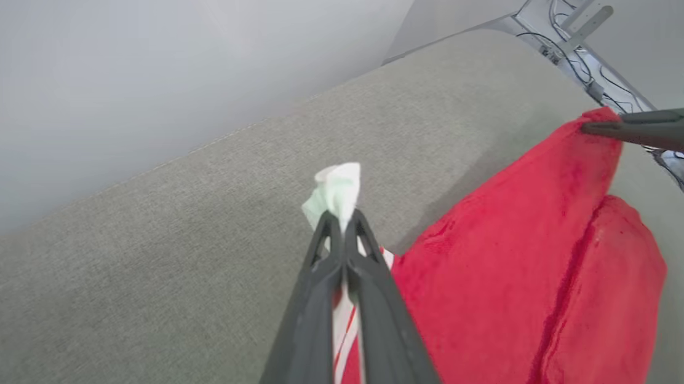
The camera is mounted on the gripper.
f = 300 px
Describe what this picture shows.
Two dark grippers, one at the bottom centre and one at the right edge, hold parts of red and white fabric over a grey surface beside a pale wall.

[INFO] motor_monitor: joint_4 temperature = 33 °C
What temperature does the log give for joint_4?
33 °C

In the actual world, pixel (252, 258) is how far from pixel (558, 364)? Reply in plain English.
Roughly 27.7 cm in a straight line.

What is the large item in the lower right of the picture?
A piece of red cloth

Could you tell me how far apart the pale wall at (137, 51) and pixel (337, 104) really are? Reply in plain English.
Looks like 19.7 cm.

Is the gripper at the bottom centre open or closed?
It is closed, with its tips pinching some white fabric.

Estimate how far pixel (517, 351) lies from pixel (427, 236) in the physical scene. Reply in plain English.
Approximately 12.1 cm.

